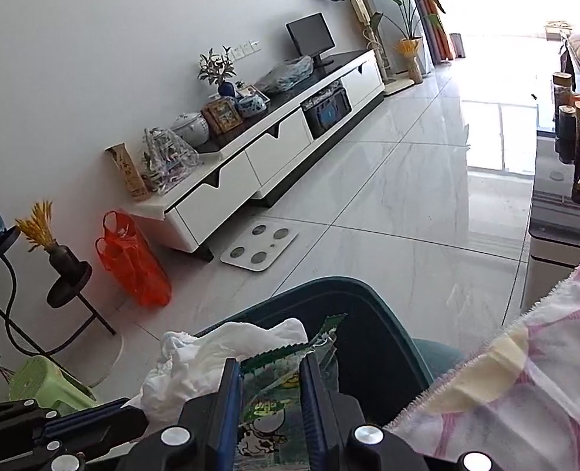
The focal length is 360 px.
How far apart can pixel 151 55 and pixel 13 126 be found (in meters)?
0.743

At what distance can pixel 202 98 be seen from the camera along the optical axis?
1.793m

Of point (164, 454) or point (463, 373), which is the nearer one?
point (164, 454)

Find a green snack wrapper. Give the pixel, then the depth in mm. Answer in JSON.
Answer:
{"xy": [270, 412], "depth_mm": 120}

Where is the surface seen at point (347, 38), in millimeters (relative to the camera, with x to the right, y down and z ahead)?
(488, -1626, 2619)

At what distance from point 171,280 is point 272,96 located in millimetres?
1166

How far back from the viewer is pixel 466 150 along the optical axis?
1.657m

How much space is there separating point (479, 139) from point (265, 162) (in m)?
1.140

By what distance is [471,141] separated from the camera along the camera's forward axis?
1709 mm

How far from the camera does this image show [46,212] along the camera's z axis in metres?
1.133

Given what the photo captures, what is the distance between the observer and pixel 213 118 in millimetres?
1677

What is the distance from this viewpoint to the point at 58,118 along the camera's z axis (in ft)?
4.142

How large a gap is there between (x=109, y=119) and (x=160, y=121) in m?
0.268

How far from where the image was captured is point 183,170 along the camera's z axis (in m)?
1.547

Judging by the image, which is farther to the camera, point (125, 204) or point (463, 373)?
point (125, 204)

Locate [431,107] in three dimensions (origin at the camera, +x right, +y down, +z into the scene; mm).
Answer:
(954, -885, 2199)

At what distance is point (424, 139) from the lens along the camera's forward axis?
1.857 meters

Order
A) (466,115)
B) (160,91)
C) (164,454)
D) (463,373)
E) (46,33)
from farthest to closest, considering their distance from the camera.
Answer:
(466,115) > (160,91) > (46,33) > (463,373) > (164,454)
